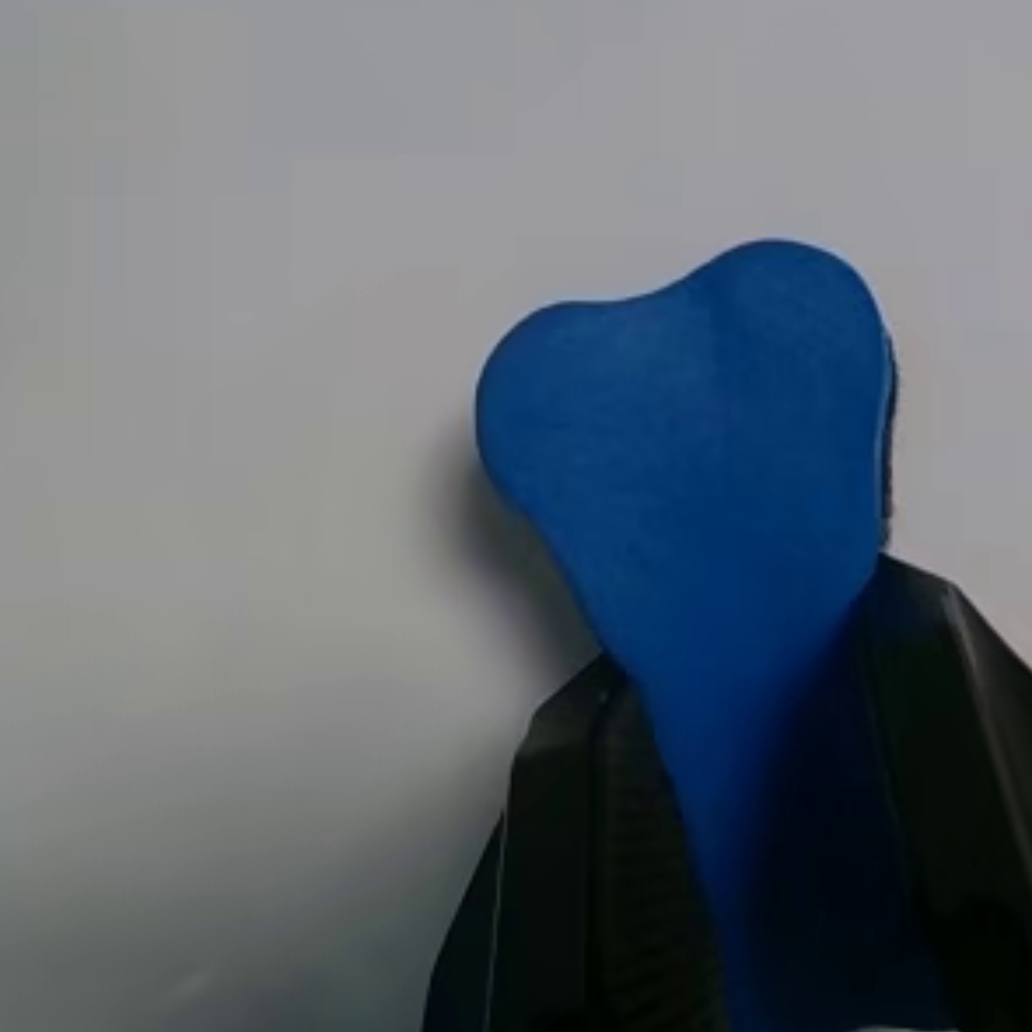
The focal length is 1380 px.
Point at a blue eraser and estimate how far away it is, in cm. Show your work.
Pixel: (687, 432)
Edge pixels: (653, 296), (882, 1024)
Apparent span = sqrt((882 - 653)^2 + (1024 - 296)^2) = 763 px
Real span ≈ 7.4 cm
Depth = focal length * real span / apparent span = 1380 * 7.4 / 763 = 13.4 cm
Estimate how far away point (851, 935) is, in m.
0.13
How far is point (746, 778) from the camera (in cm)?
13.3
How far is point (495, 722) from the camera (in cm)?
17.0
